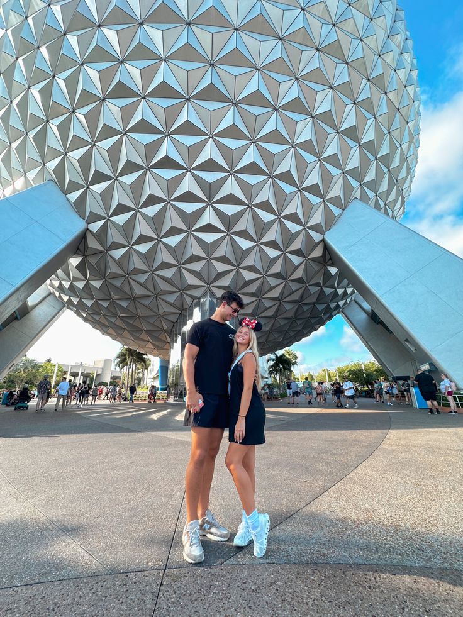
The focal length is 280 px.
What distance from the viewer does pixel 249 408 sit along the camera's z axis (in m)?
2.24

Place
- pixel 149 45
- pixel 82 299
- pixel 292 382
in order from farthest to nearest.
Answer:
1. pixel 292 382
2. pixel 82 299
3. pixel 149 45

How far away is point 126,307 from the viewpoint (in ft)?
52.5

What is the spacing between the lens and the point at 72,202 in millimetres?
11742

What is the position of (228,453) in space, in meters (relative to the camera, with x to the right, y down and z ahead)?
(-0.02, 1.12, 2.17)

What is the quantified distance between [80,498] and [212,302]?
11605 millimetres

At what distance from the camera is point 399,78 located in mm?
12422

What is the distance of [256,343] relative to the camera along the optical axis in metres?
2.52

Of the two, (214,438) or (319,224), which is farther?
(319,224)

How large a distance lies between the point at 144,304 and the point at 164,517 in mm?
13872

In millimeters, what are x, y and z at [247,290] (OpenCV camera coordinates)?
(815, -926, 14219)

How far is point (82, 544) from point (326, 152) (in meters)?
13.2

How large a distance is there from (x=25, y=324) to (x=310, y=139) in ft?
59.9

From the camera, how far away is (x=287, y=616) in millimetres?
1295

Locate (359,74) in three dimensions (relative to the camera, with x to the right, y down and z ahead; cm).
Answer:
(504, -922, 1103)

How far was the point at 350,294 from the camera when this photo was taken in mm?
17672

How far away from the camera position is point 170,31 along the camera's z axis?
9352 millimetres

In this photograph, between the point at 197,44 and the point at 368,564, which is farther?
the point at 197,44

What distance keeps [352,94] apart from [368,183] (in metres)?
3.57

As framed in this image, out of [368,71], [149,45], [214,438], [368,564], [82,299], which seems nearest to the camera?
[368,564]

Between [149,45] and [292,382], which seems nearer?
[149,45]

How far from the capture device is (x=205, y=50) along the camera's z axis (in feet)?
31.6

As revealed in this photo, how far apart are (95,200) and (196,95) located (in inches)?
220
